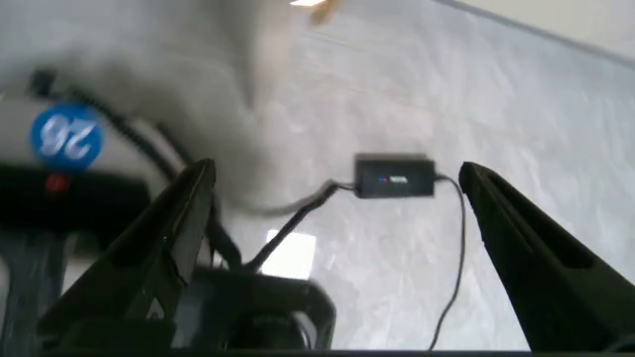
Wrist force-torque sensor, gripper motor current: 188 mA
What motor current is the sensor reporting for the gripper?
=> The reported gripper motor current is 188 mA.
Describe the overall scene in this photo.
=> A wrist or gripper camera looks at a pale grey surface, with dark gripper fingers reaching in from both sides. A small black box with cables running from it lies on the surface between the fingers. On the left is a blurry grey and black object with a round numbered sticker.
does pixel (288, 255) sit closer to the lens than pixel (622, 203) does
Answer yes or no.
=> Yes.
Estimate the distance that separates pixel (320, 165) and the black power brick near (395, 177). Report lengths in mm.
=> 188 mm.
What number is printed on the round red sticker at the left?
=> The round sticker with the number 26 is blue, not red.
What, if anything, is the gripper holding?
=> Nothing
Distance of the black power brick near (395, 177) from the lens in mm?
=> 808 mm.
